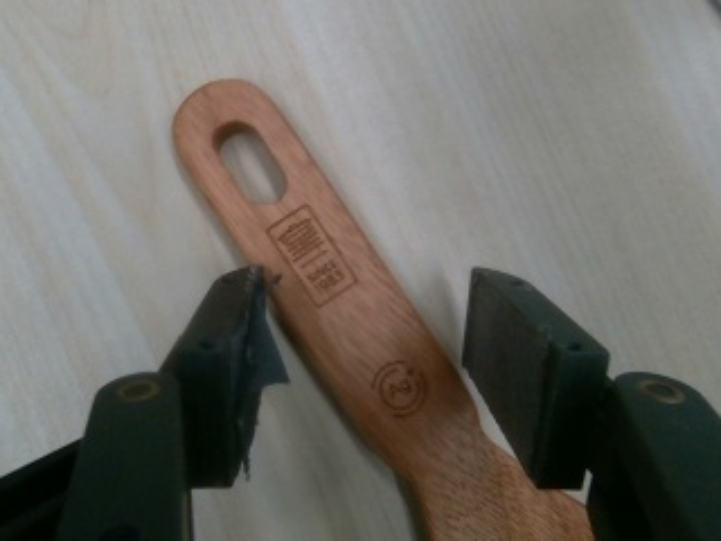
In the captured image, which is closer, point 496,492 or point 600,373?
point 600,373

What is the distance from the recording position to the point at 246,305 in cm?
7.9

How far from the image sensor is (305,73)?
4.68 inches

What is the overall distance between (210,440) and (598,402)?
0.177ft

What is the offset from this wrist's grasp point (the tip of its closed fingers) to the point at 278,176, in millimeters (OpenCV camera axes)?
(-20, -29, 4)

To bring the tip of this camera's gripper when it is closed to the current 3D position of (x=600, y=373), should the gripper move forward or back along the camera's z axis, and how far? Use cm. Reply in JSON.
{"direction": "back", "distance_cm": 4.4}

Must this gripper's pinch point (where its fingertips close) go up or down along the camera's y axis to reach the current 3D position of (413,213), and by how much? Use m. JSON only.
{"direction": "up", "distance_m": 0.020}

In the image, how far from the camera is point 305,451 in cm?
11.4

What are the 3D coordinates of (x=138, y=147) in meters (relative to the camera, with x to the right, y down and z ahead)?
(-0.053, -0.029, 0.112)

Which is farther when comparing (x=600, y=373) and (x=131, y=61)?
(x=131, y=61)

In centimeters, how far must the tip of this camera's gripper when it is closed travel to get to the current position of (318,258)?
1.4

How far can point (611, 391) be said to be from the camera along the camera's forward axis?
2.69 inches

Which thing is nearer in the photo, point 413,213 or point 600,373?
point 600,373

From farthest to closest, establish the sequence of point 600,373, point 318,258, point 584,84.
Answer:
point 584,84, point 318,258, point 600,373

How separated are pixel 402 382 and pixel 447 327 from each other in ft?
0.066

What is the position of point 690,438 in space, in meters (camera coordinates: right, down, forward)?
(0.038, 0.019, 0.059)

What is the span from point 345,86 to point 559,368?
84 millimetres

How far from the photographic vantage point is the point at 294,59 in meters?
0.119

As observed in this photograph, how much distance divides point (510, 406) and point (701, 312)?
3.13 inches

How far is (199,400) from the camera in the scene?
0.066 meters

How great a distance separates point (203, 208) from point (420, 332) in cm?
5.8

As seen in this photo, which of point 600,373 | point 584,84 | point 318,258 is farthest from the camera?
point 584,84

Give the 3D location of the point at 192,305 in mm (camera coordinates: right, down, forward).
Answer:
(-39, 8, 112)

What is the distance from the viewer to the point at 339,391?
0.107 m

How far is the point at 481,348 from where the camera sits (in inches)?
3.78

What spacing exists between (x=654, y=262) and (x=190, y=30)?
0.129 meters

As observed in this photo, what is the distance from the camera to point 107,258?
11.0 centimetres
